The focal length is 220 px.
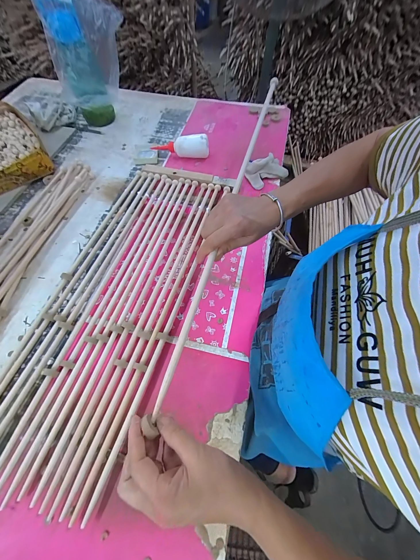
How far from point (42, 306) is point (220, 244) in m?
0.409

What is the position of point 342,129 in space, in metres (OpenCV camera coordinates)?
(0.771, -0.880, 1.301)

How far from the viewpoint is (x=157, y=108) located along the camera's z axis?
0.821m

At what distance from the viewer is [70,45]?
0.606m

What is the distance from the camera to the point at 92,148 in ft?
2.361

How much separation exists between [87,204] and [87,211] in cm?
2.6

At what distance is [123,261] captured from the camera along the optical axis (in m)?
0.522

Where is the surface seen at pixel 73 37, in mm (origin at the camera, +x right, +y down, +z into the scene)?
(-364, -645, 593)

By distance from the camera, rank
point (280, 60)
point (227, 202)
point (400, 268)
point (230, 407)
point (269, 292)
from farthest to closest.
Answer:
1. point (280, 60)
2. point (269, 292)
3. point (230, 407)
4. point (227, 202)
5. point (400, 268)

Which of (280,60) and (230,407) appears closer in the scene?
(230,407)

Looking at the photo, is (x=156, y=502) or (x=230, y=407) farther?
(x=230, y=407)

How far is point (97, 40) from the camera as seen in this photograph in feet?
2.055

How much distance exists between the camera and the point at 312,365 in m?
0.197

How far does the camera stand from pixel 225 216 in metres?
0.323

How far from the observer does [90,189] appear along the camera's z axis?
63.4 cm

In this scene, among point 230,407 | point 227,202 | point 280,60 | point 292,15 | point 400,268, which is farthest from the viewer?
point 280,60

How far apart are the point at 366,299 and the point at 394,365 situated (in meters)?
0.062

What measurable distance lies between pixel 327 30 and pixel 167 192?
1.180m

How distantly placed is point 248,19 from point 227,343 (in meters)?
1.554

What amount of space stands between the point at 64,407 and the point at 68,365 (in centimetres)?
6.7

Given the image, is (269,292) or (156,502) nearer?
(156,502)

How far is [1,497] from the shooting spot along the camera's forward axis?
1.047ft

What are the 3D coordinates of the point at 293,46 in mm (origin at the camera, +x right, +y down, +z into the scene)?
(405, -1131, 1079)
